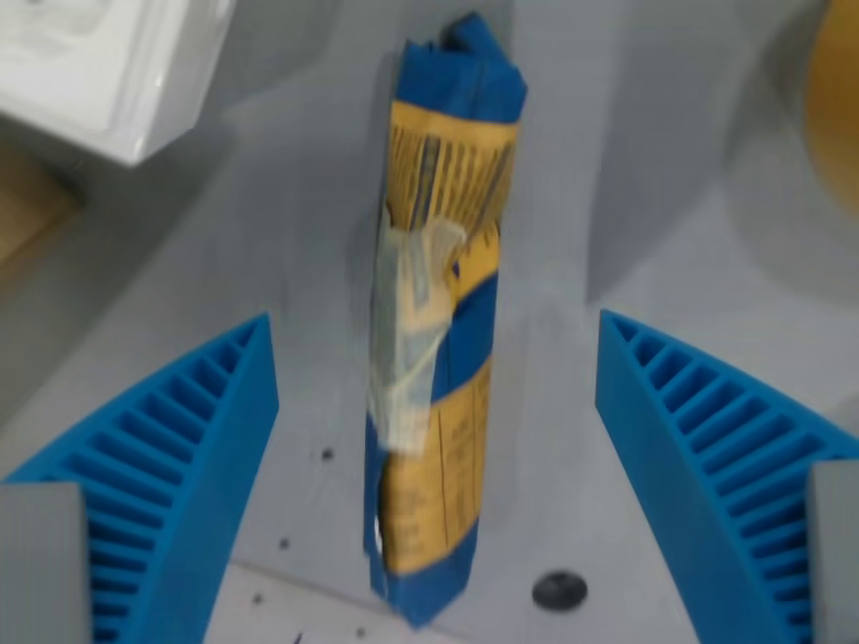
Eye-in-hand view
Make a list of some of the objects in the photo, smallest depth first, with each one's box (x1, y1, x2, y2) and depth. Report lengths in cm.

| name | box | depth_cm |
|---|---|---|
| white plastic box | [0, 0, 235, 165] | 14.8 |
| blue and yellow wrapper | [364, 15, 526, 627] | 16.3 |
| brown cardboard box | [0, 142, 82, 286] | 18.5 |

